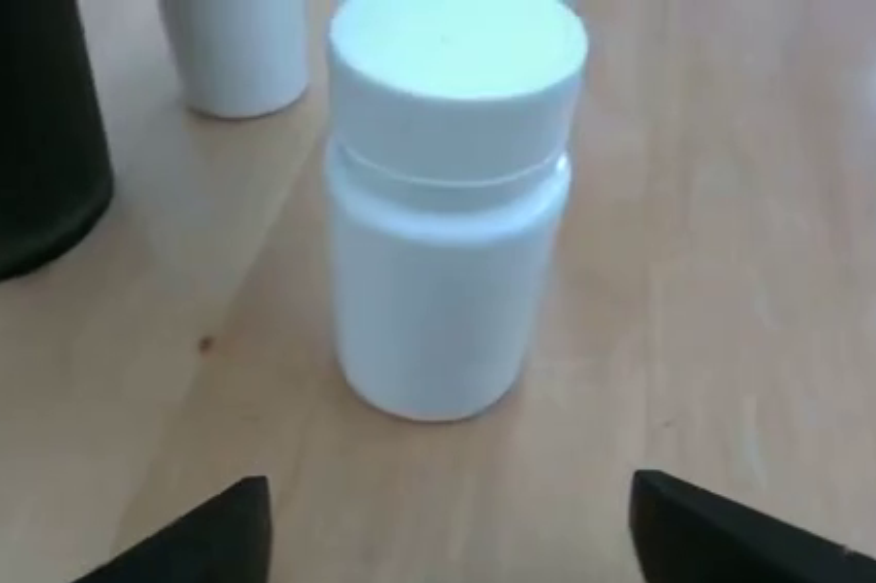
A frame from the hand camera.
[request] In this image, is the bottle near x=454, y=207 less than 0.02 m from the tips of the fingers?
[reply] nope
